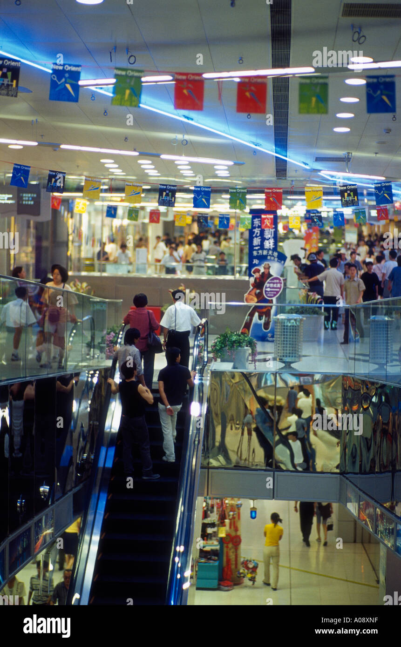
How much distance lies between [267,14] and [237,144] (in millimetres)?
6531

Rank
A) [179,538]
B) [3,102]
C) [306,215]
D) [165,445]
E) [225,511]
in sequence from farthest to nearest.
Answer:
1. [306,215]
2. [225,511]
3. [3,102]
4. [165,445]
5. [179,538]

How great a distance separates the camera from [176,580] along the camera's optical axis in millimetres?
7102

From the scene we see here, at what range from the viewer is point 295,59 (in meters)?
8.61

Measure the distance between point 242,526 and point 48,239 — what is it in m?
10.6

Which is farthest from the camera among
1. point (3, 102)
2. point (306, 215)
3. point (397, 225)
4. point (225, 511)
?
point (397, 225)

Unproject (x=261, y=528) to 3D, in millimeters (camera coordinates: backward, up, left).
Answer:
(-18953, -5696, -1681)

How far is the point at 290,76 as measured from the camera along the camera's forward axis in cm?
919

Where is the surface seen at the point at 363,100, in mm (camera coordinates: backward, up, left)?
(-10359, 3382, -2474)

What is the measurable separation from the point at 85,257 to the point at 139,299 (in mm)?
11743

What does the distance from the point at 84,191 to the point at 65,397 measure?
728cm

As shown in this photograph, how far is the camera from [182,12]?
7402 millimetres

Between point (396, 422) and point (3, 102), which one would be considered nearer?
point (396, 422)

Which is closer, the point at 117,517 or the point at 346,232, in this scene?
the point at 117,517

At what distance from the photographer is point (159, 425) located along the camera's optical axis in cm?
1018

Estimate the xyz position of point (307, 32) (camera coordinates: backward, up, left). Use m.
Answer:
(-7.69, 3.28, -1.20)

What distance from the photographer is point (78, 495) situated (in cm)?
898

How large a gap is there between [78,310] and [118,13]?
13.0 ft

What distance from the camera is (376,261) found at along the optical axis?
17531 millimetres

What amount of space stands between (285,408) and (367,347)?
2.58 m

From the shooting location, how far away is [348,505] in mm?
11422

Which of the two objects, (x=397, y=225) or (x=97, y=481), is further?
(x=397, y=225)

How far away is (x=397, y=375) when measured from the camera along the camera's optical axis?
850 cm
